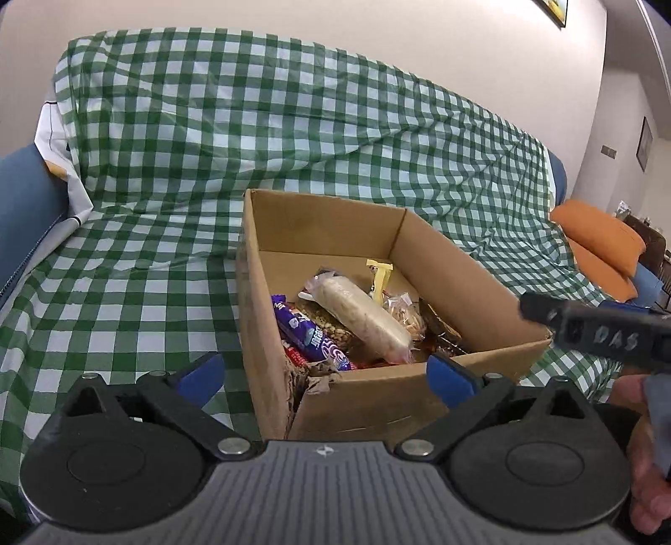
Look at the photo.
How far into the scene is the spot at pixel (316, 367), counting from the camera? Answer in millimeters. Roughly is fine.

174

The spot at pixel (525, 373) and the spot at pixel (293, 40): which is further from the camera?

spot at pixel (293, 40)

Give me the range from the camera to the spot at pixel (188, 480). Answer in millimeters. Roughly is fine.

46

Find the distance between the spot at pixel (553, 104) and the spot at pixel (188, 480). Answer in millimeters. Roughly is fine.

1779

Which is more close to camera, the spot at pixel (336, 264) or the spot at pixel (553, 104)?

spot at pixel (336, 264)

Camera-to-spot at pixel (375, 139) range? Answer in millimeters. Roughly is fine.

725

